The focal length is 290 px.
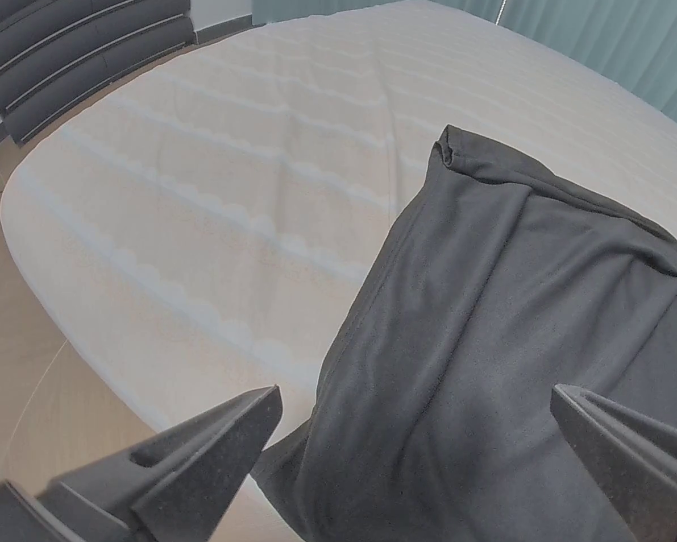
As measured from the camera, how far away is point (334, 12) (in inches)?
55.56

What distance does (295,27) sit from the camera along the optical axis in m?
0.513

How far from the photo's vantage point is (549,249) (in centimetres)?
21.9

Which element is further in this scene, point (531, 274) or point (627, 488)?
point (531, 274)

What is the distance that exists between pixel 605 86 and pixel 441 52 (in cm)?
68.8

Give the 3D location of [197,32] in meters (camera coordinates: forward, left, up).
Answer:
(1.511, 0.992, 1.452)

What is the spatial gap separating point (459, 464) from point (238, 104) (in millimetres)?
412

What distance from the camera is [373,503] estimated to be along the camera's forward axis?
134mm

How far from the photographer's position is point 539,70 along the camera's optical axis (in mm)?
531

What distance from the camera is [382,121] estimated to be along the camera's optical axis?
31.3 centimetres

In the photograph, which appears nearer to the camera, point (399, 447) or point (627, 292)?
point (399, 447)

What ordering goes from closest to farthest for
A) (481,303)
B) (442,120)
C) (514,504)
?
1. (514,504)
2. (481,303)
3. (442,120)

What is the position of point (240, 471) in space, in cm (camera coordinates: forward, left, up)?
(7.8, 3.1, -5.7)

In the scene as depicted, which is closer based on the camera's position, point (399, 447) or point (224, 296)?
point (399, 447)

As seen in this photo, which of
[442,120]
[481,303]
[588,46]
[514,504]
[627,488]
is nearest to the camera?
[627,488]

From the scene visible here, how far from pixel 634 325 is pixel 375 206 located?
10.36 inches

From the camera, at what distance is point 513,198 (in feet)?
0.797

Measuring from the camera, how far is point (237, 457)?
7.7 centimetres

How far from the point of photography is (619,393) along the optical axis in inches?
5.90

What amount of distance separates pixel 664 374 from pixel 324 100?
0.473 meters

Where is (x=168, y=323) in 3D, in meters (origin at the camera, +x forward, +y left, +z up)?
(0.193, 0.116, -0.036)

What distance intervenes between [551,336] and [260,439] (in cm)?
20.0

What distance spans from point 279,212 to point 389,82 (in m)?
0.287
